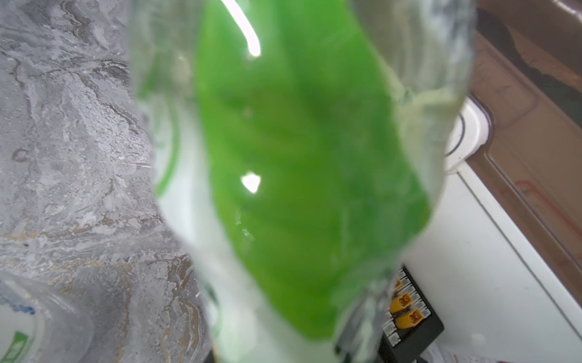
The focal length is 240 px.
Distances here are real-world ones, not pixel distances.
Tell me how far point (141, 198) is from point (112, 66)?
0.173 m

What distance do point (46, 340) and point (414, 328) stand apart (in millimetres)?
276

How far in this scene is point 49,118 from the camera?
24.0 cm

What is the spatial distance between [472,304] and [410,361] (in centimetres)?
6.4

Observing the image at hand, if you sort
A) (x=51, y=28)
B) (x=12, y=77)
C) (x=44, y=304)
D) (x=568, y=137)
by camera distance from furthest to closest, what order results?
(x=51, y=28), (x=12, y=77), (x=44, y=304), (x=568, y=137)

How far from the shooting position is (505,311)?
0.533 ft

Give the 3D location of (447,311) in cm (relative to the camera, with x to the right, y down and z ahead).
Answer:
(13.9, 10.7, 20.6)

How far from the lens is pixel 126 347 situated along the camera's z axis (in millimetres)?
171

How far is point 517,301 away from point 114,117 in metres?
0.380

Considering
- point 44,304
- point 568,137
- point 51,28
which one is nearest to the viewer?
point 568,137

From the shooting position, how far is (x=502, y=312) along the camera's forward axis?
0.164 meters

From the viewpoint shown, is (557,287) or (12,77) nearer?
(557,287)

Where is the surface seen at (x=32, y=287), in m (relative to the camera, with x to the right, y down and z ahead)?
(-0.189, 0.073, 0.174)

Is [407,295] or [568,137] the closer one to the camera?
[568,137]

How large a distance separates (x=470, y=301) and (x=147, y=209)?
0.284 meters

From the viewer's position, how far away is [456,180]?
0.171 metres

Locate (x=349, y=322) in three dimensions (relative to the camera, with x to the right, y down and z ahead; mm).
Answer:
(15, 34, 60)

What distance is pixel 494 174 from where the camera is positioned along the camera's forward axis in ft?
0.498

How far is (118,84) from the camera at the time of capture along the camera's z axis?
0.919 feet

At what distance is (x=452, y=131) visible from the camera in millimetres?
155

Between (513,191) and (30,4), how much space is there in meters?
0.530

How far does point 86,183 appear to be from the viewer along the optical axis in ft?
0.718

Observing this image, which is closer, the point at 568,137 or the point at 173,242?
the point at 568,137
